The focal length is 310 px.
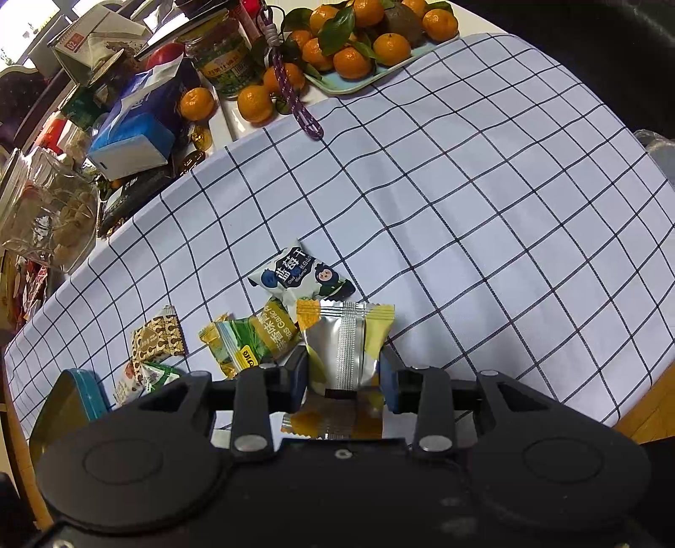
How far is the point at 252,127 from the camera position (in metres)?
0.299

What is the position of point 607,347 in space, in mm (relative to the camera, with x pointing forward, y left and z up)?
(160, -184, -50)

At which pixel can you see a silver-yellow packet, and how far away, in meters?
[347, 342], 0.136 meters

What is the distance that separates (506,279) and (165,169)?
0.338m

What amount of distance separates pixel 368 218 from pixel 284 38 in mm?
252

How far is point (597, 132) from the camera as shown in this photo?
20.2cm

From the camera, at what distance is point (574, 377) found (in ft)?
0.533

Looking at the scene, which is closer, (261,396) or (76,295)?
(261,396)

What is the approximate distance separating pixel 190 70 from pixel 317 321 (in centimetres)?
37.5

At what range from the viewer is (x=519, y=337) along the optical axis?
0.182 metres

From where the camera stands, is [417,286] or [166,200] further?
[166,200]

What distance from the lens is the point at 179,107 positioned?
0.288m

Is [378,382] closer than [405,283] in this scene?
Yes

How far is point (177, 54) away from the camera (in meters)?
0.313

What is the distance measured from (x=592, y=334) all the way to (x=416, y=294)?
133mm

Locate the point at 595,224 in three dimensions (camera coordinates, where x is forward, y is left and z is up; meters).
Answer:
(0.185, -0.194, 0.041)

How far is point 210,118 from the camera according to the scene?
0.298 metres

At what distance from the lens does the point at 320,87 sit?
11.02 inches
